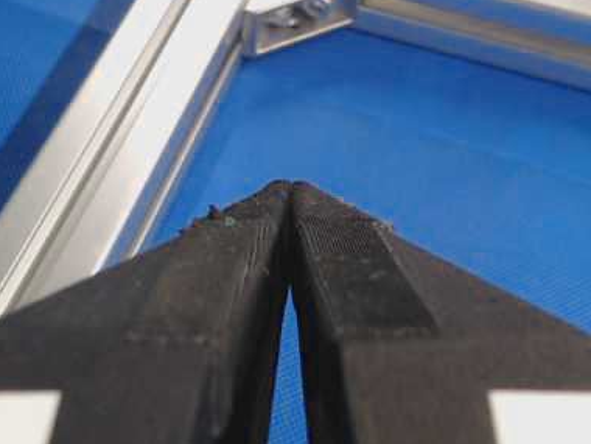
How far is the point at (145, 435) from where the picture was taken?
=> approximately 0.066 m
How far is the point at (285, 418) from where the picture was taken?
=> approximately 0.201 m
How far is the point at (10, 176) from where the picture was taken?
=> approximately 0.232 m
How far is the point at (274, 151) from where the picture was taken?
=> approximately 0.242 m
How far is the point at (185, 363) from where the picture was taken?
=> approximately 0.073 m
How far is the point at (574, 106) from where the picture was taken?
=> approximately 0.258 m
